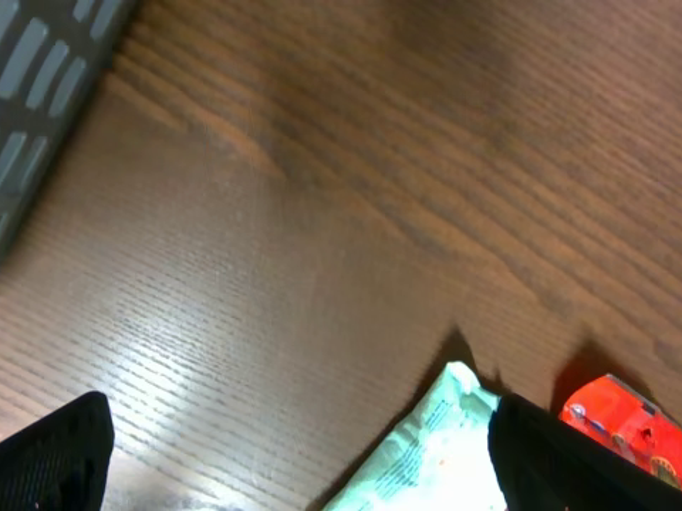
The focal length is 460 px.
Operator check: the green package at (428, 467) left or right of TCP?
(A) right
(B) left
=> A
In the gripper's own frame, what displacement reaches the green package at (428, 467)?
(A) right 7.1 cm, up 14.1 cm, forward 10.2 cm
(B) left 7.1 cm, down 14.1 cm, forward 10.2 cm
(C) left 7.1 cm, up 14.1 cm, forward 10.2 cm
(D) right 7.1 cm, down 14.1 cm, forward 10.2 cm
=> D
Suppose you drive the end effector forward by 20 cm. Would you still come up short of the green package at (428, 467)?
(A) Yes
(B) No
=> B
